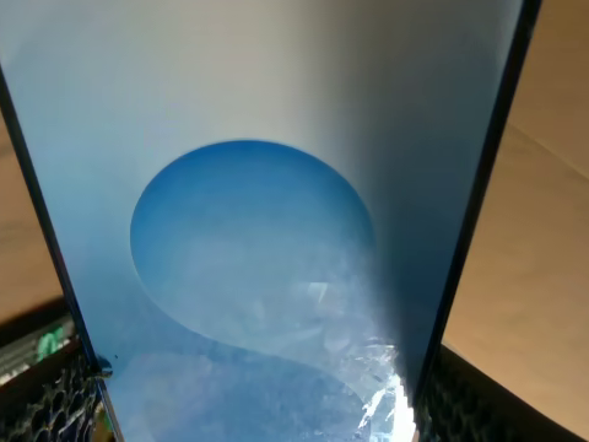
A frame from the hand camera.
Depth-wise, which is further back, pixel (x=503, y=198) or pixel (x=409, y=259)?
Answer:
pixel (x=503, y=198)
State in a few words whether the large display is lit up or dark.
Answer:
Lit up
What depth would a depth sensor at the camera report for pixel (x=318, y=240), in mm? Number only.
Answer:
72
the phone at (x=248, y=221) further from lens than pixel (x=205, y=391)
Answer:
Nope.
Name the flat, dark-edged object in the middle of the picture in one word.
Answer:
Phone
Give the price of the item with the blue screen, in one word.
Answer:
Unknown
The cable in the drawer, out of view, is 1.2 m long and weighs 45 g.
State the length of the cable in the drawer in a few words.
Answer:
1.2 m
